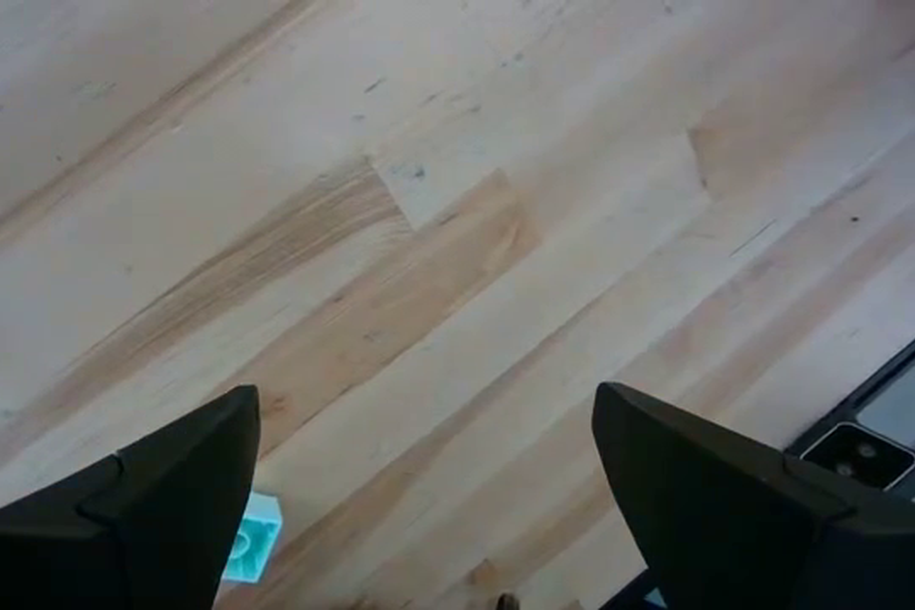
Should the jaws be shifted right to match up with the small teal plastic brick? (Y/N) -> N
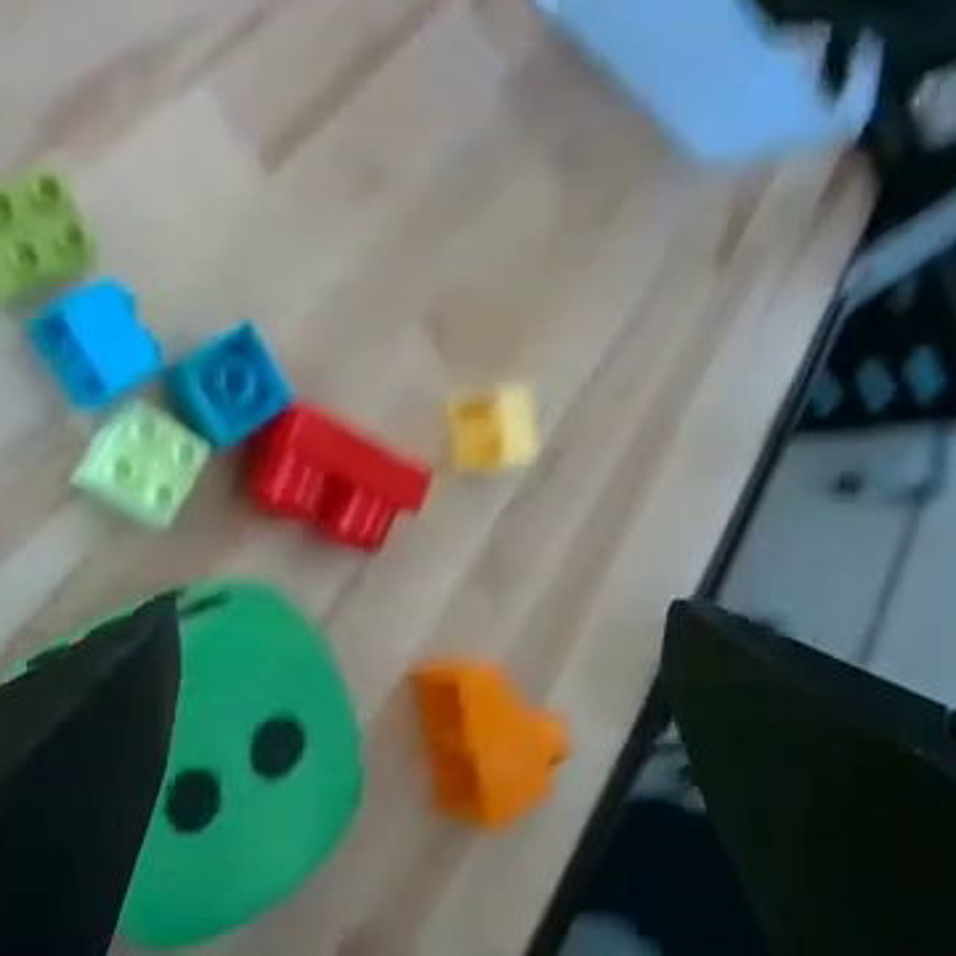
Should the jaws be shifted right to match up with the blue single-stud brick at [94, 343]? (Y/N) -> N
